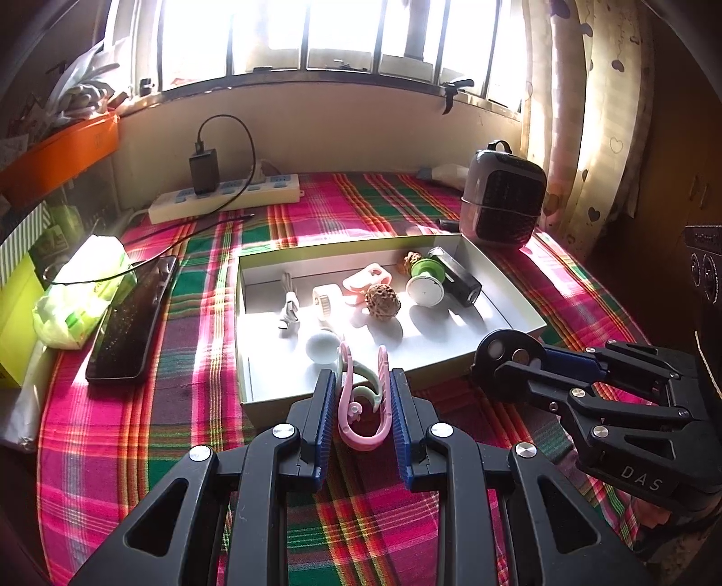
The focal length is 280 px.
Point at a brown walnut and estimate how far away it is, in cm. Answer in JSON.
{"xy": [382, 301], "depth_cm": 21.9}
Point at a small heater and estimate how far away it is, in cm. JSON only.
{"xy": [503, 198], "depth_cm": 29.5}
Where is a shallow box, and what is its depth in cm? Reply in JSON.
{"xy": [511, 291], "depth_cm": 23.8}
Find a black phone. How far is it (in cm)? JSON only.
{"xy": [131, 325], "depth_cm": 18.9}
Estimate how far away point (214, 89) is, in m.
0.330
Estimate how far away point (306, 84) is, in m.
0.381
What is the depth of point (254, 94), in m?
0.366
